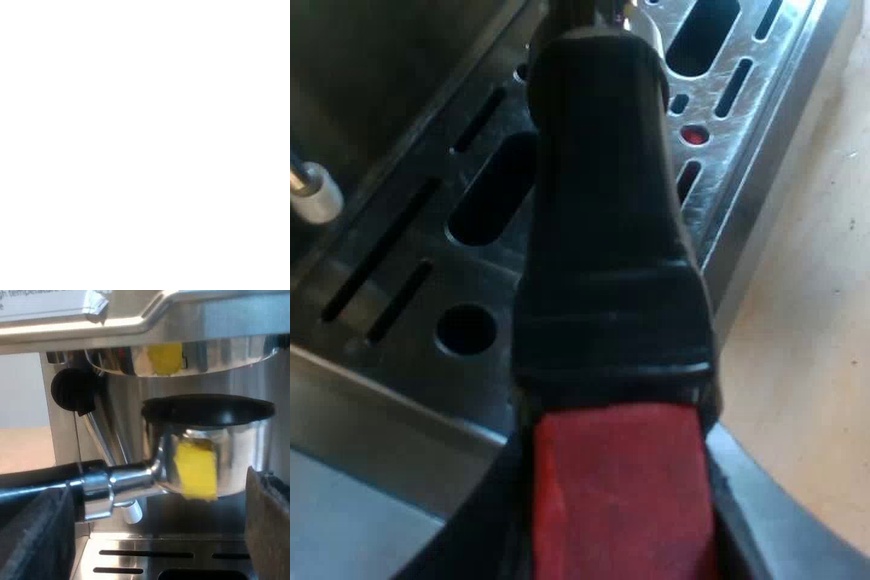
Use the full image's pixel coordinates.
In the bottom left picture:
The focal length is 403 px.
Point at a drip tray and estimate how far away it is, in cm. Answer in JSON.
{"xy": [134, 554], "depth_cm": 28.9}
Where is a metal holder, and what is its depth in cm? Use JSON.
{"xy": [213, 453], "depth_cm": 18.1}
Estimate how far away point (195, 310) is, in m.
0.13
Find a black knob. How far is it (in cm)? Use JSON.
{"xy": [72, 392], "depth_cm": 24.8}
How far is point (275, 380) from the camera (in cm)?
25.1
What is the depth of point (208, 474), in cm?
18.5
